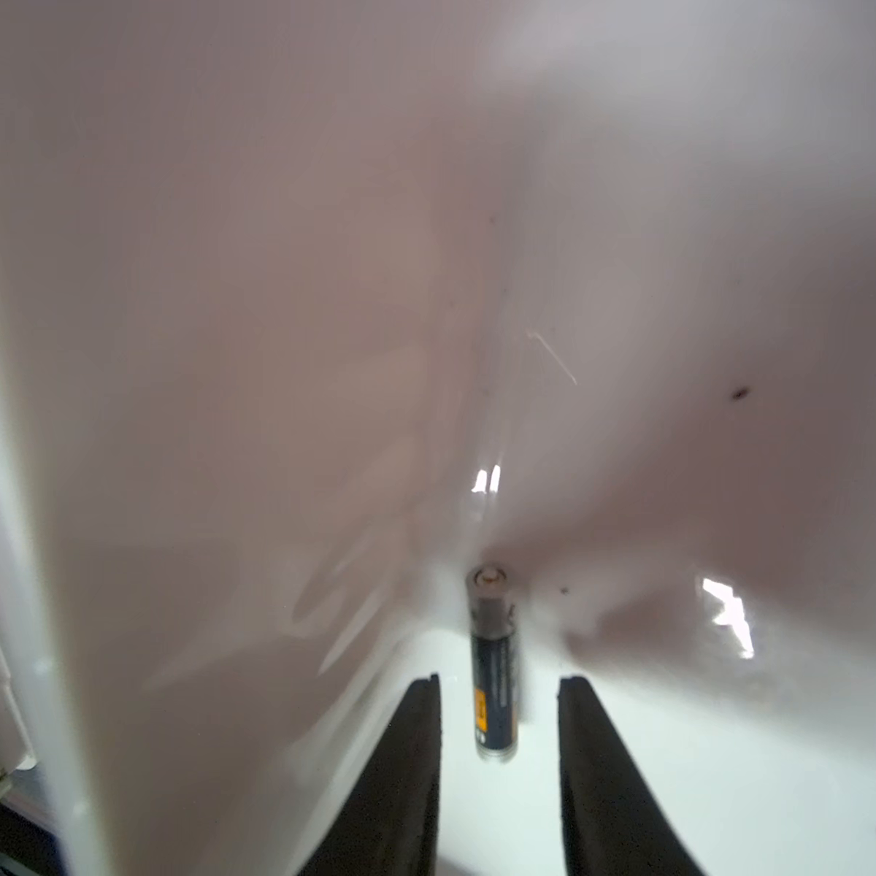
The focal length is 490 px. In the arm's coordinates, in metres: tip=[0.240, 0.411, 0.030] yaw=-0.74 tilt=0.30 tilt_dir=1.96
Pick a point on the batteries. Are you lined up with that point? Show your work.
Batteries: pixel (490, 666)
Going straight down, the gripper lands at: (506, 671)
Error right in the picture ≈ -0.003 m
Error up in the picture ≈ 0.001 m
Picture right, in the arm's axes = (cos(yaw), sin(yaw)) = (cos(-0.74), sin(-0.74)) = (0.738, -0.674)
Picture up, in the arm's axes = (-sin(yaw), cos(yaw)) = (0.674, 0.738)
Move = error right × picture right + error up × picture up = -0.003 × (0.738, -0.674) + 0.001 × (0.674, 0.738) = (-0.002, 0.003) m
Target = tip + move = (0.240, 0.411) + (-0.002, 0.003) = (0.238, 0.414) m
Length of the move = √((-0.002)² + 0.003²) = 0.004 m
Lined up (within 0.02 m)? 0.004 < 0.02, so yes
